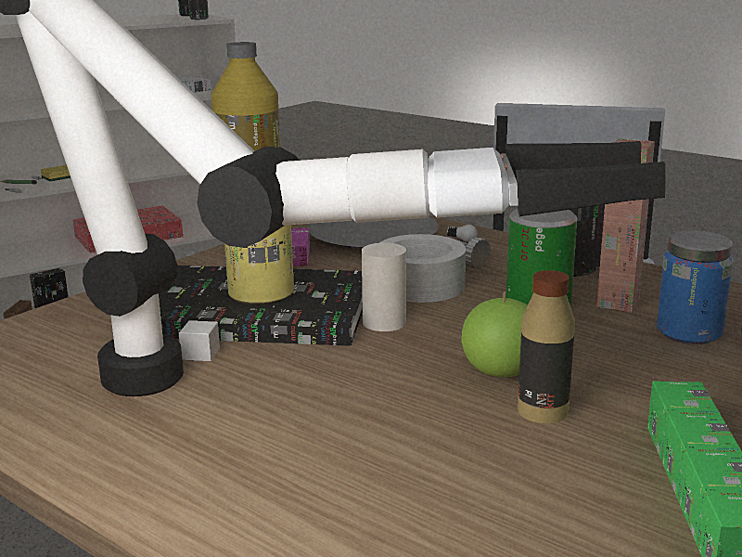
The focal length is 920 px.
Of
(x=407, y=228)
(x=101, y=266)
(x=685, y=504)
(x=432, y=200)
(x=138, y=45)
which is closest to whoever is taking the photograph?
(x=432, y=200)

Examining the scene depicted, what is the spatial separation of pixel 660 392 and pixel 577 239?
385 mm

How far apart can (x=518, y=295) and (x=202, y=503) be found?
1.520 feet

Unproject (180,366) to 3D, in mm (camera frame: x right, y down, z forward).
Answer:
(-183, 84, 888)

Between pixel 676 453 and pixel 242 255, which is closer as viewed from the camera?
pixel 676 453

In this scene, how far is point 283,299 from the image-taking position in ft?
3.360

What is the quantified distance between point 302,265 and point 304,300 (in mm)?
171

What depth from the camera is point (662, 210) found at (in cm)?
439.5

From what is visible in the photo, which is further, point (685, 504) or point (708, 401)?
point (708, 401)

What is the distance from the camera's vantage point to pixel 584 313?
1.036 meters

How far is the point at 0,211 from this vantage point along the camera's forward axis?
267.0 centimetres

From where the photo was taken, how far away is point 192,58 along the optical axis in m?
2.827

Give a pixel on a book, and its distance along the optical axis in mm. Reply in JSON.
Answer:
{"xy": [287, 320], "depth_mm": 975}

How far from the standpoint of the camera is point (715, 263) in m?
0.923

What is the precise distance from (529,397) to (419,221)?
1.817ft

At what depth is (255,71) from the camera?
37.25 inches

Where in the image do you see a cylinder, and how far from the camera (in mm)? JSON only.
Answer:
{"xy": [384, 286], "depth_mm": 978}

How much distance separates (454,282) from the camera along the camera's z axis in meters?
1.081

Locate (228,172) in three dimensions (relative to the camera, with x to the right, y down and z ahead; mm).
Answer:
(-99, -74, 640)
